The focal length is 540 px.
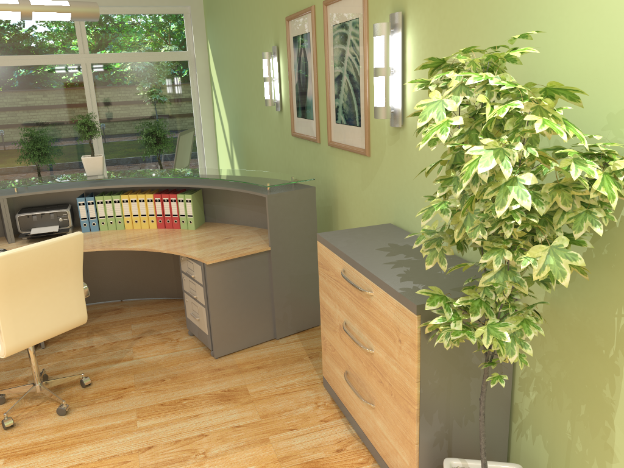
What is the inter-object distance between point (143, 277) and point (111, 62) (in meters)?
4.96

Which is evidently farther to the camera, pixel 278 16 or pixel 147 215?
pixel 278 16

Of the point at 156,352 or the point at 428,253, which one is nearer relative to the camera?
the point at 428,253

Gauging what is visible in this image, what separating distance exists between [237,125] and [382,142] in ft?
14.1

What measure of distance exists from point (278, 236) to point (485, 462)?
6.98ft

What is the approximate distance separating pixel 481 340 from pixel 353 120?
2117mm

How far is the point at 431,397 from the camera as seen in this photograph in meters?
2.16

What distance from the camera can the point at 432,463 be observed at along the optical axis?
225 cm

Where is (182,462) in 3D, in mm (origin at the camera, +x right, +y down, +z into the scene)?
(-646, 1139, 2697)

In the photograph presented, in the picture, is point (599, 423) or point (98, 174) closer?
point (599, 423)

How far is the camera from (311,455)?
2.70m

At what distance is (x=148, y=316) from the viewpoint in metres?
4.43

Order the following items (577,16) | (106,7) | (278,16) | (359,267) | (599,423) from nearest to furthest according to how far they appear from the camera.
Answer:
(577,16), (599,423), (359,267), (278,16), (106,7)

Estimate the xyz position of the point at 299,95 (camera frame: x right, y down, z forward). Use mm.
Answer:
(-105, -1158, 4533)

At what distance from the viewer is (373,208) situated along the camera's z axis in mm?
3425

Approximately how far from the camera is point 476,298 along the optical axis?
176cm

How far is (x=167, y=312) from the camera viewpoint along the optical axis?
4488mm

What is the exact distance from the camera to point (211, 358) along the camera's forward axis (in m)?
3.71

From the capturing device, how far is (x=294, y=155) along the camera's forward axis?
491 centimetres

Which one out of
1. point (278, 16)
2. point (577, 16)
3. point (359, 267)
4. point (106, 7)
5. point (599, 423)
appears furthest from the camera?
point (106, 7)

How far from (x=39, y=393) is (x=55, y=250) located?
3.52 feet

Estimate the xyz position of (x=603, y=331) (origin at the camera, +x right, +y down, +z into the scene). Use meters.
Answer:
(0.98, 0.33, 1.81)

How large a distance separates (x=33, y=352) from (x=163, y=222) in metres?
1.45
